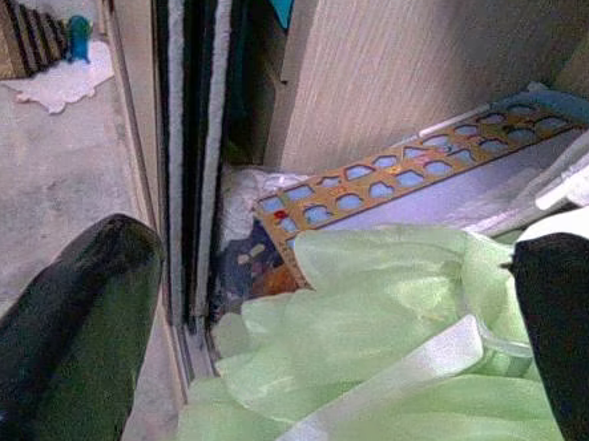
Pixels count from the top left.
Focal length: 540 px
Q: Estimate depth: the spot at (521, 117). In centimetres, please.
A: 60.7
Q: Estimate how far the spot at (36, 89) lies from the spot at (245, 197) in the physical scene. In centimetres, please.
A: 70.8
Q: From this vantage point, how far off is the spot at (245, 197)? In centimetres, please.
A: 59.4
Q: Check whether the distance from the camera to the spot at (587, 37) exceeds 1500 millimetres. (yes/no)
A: no
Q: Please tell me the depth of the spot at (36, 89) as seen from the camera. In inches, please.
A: 42.3
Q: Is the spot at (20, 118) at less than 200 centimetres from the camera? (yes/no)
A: yes
